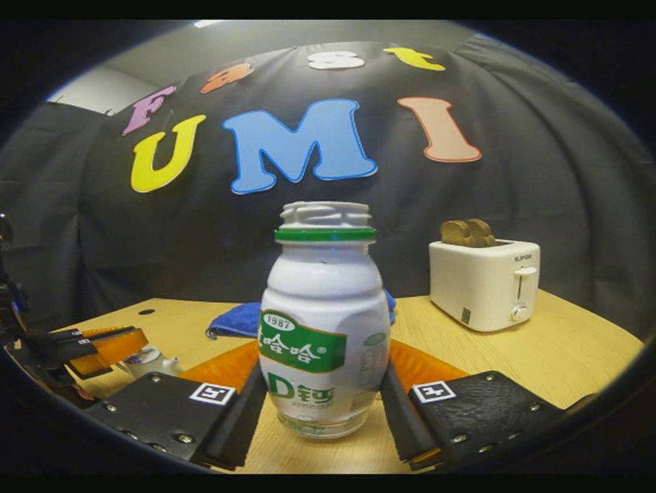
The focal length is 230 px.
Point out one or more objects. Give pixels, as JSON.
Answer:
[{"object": "teapot", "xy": [147, 362]}]

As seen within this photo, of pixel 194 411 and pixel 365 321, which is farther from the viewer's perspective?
pixel 365 321

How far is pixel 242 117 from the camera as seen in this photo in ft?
1.517

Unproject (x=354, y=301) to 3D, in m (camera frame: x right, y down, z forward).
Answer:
(0.010, 0.023, 0.081)

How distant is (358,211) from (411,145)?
49.2cm

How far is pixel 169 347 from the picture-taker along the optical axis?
11.71 inches

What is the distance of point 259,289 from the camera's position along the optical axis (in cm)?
54.5

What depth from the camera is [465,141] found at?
0.434m

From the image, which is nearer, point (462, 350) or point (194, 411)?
point (194, 411)

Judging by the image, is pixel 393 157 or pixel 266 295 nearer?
pixel 266 295

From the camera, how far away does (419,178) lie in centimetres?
47.1

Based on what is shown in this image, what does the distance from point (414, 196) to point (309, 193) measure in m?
0.243

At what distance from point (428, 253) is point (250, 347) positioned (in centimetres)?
47.6

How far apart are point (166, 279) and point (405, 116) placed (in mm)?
835

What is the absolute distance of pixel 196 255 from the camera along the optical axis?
0.532 meters

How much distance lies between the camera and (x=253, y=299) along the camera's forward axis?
55.1 centimetres

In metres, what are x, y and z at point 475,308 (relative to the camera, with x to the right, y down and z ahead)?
(0.230, 0.099, 0.270)

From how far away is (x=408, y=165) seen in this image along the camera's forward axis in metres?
0.468
